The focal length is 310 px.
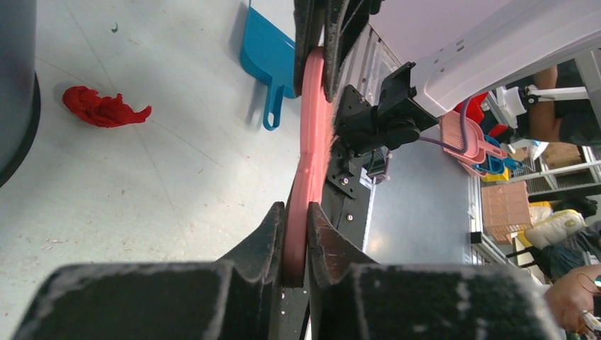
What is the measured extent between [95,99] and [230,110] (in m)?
0.143

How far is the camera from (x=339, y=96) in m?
0.514

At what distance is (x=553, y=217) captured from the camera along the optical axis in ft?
7.162

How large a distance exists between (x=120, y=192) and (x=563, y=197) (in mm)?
4349

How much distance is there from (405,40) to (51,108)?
645mm

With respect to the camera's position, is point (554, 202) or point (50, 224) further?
point (554, 202)

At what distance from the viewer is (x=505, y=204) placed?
2.109m

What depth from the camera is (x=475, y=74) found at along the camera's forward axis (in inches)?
12.56

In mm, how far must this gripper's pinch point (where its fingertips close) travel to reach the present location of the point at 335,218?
290

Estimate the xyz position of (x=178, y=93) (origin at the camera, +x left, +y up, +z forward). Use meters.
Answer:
(0.131, 0.083, 0.323)

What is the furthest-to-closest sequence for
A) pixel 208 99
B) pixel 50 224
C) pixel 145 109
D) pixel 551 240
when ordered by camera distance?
pixel 551 240 > pixel 208 99 > pixel 145 109 > pixel 50 224

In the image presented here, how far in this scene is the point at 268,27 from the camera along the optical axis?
1.420ft

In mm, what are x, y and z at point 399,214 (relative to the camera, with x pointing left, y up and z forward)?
(-175, -79, 546)

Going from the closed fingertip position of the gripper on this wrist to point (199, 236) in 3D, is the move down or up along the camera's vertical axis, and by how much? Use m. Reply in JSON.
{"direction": "down", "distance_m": 0.046}

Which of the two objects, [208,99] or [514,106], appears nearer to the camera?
[208,99]

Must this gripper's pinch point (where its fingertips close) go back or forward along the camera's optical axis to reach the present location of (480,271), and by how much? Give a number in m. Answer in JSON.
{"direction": "back", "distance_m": 0.114}

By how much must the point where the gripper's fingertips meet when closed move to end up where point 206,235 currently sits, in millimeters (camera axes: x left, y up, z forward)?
(94, -47, 155)

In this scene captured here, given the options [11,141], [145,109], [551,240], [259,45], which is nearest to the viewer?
[11,141]

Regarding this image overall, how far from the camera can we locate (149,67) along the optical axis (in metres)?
0.308

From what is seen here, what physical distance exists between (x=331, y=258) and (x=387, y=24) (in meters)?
0.678

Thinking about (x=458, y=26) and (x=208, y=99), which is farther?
(x=458, y=26)

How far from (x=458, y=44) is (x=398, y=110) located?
94 mm

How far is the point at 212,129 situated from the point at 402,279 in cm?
33.0

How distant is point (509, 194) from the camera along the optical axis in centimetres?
211.6

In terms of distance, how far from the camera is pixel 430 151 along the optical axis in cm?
70.4

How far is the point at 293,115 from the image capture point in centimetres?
43.3

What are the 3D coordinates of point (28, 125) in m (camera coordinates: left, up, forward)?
(0.202, 0.034, 0.223)
